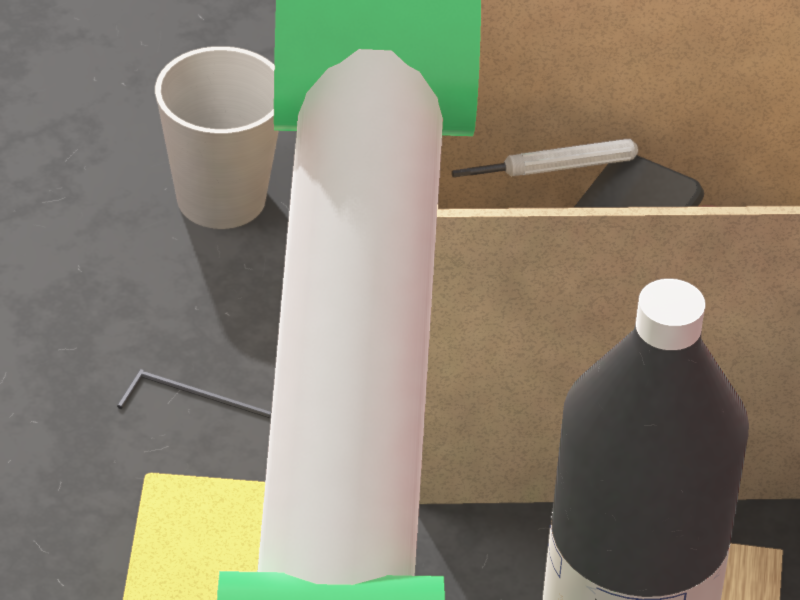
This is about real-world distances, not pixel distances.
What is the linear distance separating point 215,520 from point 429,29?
2.366ft

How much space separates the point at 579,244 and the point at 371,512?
0.705 m

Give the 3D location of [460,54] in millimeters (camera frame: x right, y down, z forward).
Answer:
(19, -78, 1016)

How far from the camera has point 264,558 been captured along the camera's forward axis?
0.941 meters

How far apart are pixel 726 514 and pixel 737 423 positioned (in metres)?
0.050

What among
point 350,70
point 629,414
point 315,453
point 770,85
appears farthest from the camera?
point 770,85

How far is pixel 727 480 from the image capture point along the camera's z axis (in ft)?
4.873

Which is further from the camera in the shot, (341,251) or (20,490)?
(20,490)

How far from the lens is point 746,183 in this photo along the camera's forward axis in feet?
6.142

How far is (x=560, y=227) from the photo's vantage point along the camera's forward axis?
5.312 ft

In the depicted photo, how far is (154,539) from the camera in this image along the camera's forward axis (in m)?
1.687

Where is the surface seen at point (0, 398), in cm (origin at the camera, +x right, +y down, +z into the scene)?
(-22.7, 5.6, 181.0)

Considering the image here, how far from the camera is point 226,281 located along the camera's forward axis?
6.178 feet

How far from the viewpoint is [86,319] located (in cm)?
185.7

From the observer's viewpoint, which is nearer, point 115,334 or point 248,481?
point 248,481

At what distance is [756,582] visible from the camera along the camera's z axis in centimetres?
166.4

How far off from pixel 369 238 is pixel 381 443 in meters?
0.070

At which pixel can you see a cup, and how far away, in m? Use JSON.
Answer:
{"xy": [219, 133], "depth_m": 1.845}

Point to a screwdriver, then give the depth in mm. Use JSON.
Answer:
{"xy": [558, 159], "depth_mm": 1791}
